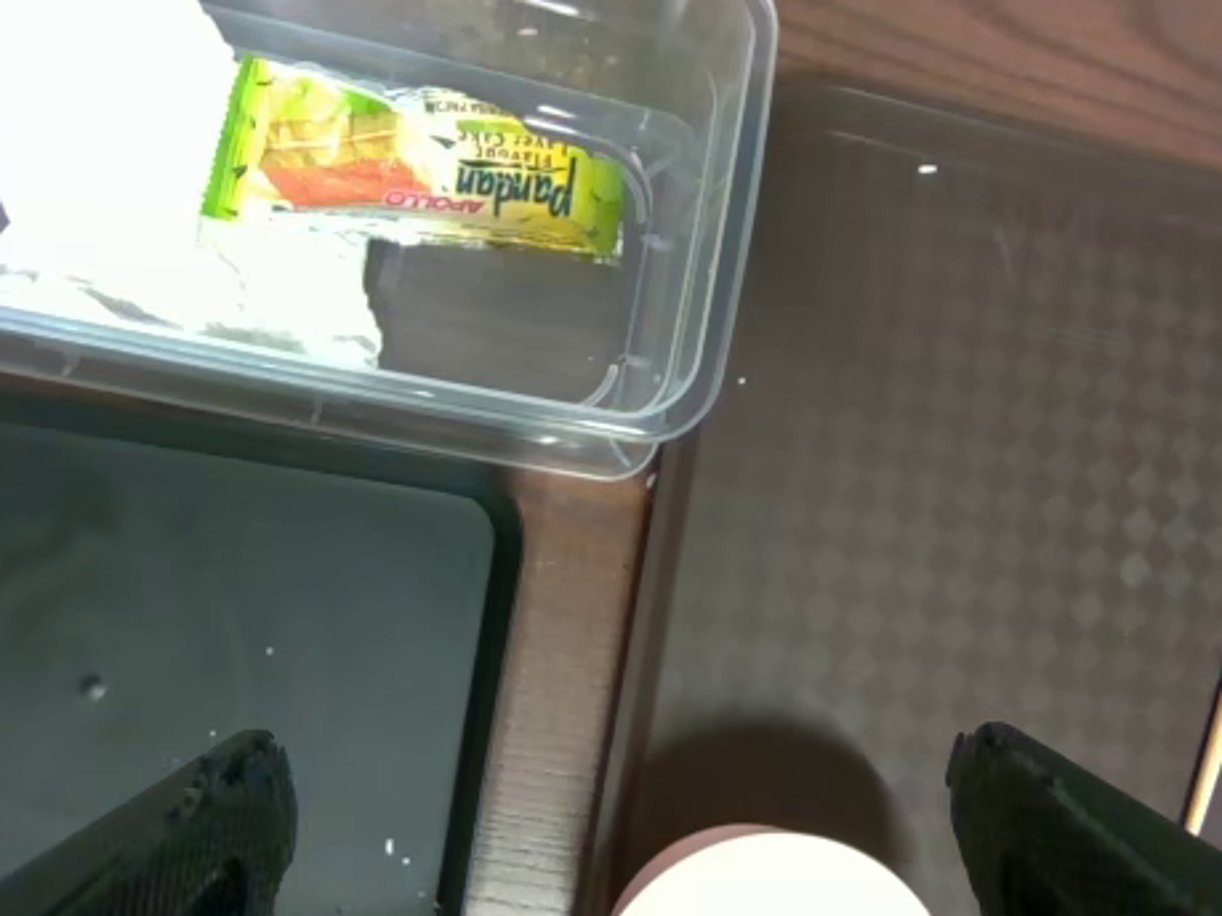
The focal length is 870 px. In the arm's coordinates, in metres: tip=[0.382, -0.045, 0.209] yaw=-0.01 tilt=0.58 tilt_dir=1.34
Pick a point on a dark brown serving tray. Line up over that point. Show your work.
Dark brown serving tray: pixel (967, 480)
Going straight down, the gripper lands at: (526, 630)
Gap right in the image ≈ 0.167 m
Gap up in the image ≈ 0.057 m
Image right, in the arm's axes = (cos(yaw), sin(yaw)) = (cos(-0.01), sin(-0.01)) = (1.000, -0.010)
Image up, in the arm's axes = (-sin(yaw), cos(yaw)) = (0.010, 1.000)
Move = gap right × image right + gap up × image up = 0.167 × (1.000, -0.010) + 0.057 × (0.010, 1.000) = (0.168, 0.055) m
Target = tip + move = (0.382, -0.045) + (0.168, 0.055) = (0.550, 0.010) m
Length of the move = √(0.168² + 0.055²) = 0.177 m
Lined up before the move (within 0.02 m)? 0.177 ≥ 0.02, so no
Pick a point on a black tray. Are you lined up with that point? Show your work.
Black tray: pixel (81, 584)
Going straight down, the gripper lands at: (526, 630)
Gap right in the image ≈ -0.151 m
Gap up in the image ≈ 0.014 m
Image right, in the arm's axes = (cos(yaw), sin(yaw)) = (cos(-0.01), sin(-0.01)) = (1.000, -0.010)
Image up, in the arm's axes = (-sin(yaw), cos(yaw)) = (0.010, 1.000)
Move = gap right × image right + gap up × image up = -0.151 × (1.000, -0.010) + 0.014 × (0.010, 1.000) = (-0.151, 0.016) m
Target = tip + move = (0.382, -0.045) + (-0.151, 0.016) = (0.231, -0.029) m
Length of the move = √((-0.151)² + 0.016²) = 0.152 m
Lined up (within 0.02 m)? 0.152 ≥ 0.02, so no
